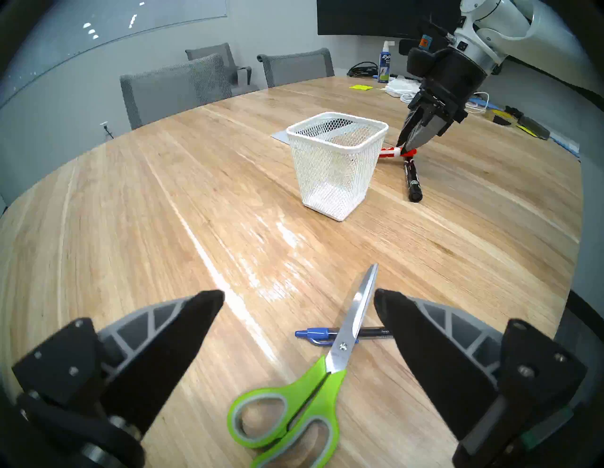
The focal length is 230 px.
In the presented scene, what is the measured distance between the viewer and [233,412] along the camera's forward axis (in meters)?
0.150

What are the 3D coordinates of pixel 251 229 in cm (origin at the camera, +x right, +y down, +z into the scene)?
(-6.6, -0.4, 30.5)

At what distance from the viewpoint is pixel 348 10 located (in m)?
1.000

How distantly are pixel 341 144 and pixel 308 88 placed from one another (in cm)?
77.5

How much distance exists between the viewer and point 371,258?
0.860 feet

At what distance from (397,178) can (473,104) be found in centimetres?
77.0

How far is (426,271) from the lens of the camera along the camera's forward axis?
0.799 feet

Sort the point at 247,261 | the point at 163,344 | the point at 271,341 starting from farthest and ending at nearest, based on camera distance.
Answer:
1. the point at 247,261
2. the point at 271,341
3. the point at 163,344

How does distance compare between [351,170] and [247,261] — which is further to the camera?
[247,261]

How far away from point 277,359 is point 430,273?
182 millimetres

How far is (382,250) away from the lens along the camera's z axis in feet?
0.885

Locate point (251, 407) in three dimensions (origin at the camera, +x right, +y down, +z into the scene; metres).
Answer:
(-0.038, 0.136, 0.161)

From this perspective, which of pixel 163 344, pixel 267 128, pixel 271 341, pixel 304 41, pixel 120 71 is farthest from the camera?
pixel 120 71

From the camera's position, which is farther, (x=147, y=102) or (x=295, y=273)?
(x=147, y=102)

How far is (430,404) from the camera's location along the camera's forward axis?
6.05 inches

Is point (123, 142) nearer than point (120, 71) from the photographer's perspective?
Yes

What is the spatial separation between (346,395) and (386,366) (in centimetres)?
4.2

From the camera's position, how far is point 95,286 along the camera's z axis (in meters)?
0.246

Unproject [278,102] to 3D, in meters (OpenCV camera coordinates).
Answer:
(-0.076, -0.456, 0.773)

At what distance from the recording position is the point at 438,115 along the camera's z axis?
317mm

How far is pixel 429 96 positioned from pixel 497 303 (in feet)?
0.990

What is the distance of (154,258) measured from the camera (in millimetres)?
276

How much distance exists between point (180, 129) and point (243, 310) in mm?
632
